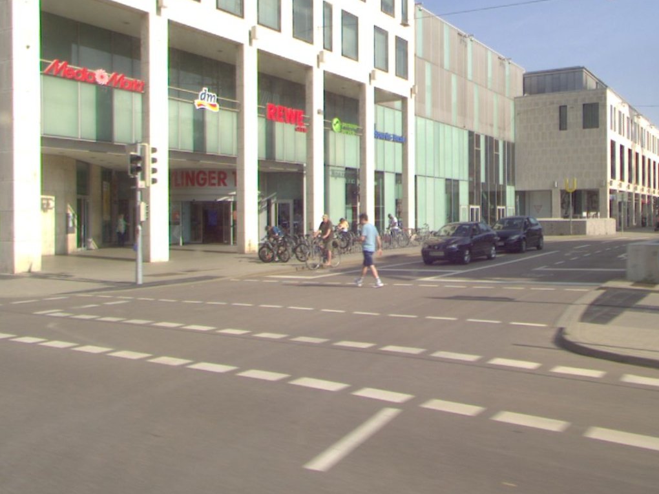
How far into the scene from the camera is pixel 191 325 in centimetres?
1007

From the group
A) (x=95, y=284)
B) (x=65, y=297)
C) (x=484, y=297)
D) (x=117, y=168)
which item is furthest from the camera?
(x=117, y=168)

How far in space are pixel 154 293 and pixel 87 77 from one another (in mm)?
10687

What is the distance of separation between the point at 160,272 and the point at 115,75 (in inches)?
290

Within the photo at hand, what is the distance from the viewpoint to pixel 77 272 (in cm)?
2112

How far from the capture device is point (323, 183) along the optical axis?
3374 centimetres

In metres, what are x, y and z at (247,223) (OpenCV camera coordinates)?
(-3.66, -1.04, 29.20)

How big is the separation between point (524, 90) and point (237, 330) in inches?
2638

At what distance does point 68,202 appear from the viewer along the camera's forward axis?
96.6 feet

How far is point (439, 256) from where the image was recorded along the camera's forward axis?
21387 mm

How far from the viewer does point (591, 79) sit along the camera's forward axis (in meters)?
68.9

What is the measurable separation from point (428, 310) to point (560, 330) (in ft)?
8.75

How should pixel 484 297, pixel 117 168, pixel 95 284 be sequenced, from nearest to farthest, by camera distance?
pixel 484 297 → pixel 95 284 → pixel 117 168

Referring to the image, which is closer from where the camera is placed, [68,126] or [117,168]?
[68,126]

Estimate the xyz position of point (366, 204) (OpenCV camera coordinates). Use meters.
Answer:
(2.24, -2.43, 37.33)

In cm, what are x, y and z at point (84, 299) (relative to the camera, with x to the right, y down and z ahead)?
(-509, 105, 1402)

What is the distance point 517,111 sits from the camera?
2636 inches

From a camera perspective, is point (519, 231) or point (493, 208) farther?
point (493, 208)

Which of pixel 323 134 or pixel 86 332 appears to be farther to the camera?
pixel 323 134

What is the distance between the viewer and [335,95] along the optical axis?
40.0 m

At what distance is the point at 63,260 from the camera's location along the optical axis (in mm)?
25906

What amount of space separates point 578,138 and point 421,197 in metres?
23.8

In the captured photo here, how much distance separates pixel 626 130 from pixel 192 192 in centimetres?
5477
